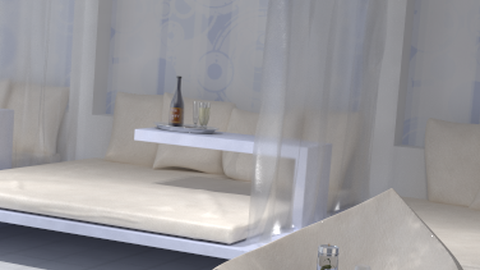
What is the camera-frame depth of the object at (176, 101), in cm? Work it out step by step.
Edge pixels: (178, 76), (176, 127)
Physical size across the view ≈ 30.3 cm
Size in the image = √((178 − 176)² + (127 − 76)²) = 51 px
Focal length ≈ 1130 px
Depth = focal length × physical size ÷ size in the image = 1130 × 30.3 ÷ 51 = 671.4 cm
